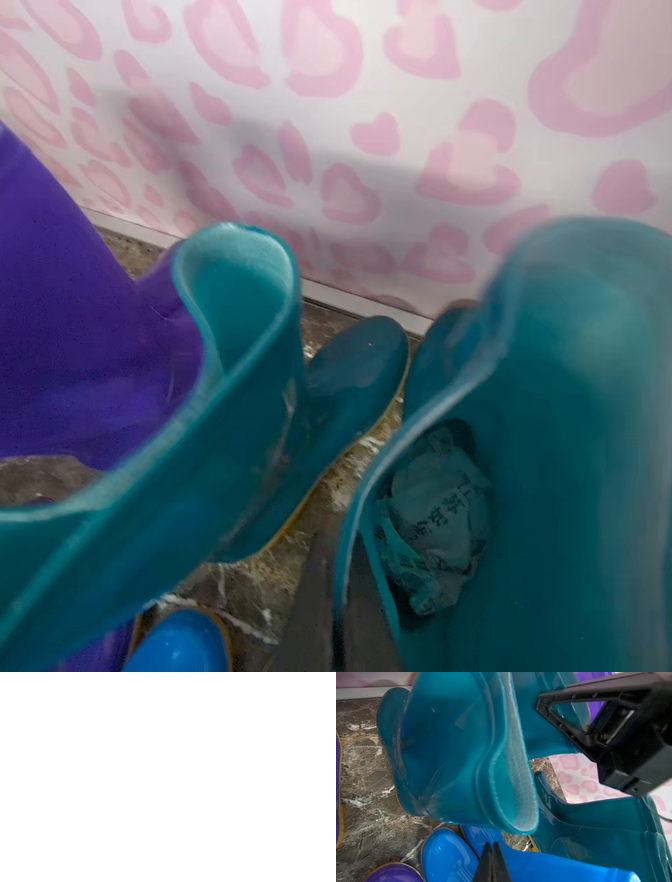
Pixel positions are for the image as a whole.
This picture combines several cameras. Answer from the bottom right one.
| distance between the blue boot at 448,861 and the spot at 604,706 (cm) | 30.9 |
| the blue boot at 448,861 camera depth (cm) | 25.3 |
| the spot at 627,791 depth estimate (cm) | 12.4 |
